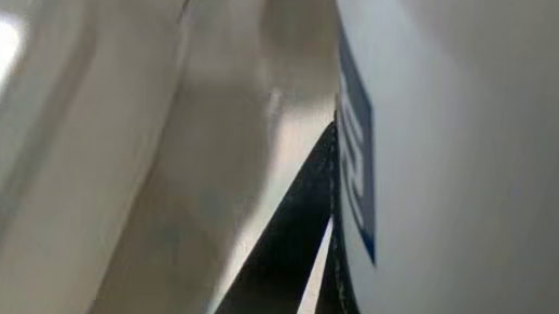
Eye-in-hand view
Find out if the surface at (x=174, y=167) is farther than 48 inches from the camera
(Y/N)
N

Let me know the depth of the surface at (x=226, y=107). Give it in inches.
26.7 inches

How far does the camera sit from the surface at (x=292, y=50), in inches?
27.5 inches

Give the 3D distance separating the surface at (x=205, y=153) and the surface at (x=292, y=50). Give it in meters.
0.134 meters

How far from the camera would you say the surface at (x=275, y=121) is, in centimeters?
66.9 centimeters

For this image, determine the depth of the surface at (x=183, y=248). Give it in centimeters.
62.7 centimeters

